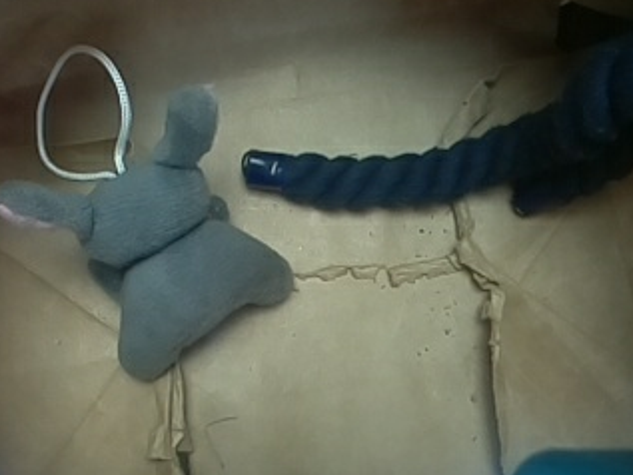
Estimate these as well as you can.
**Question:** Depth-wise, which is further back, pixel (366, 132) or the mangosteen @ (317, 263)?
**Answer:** not in view

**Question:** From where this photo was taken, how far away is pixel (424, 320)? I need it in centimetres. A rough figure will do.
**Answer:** 22 cm

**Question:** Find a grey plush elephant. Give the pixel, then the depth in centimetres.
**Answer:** (166, 244), 18 cm

